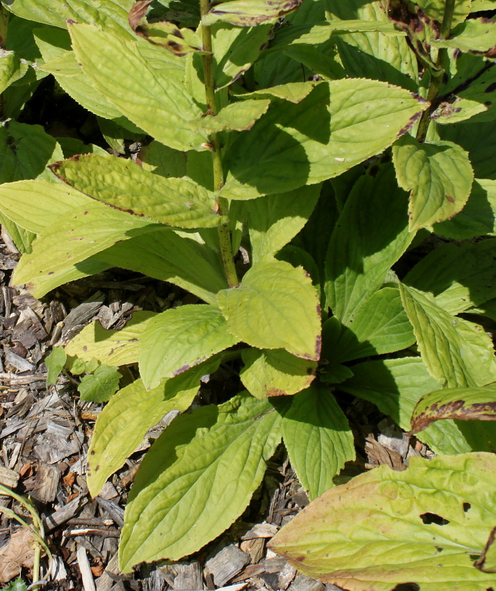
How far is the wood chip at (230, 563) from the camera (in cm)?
163.1
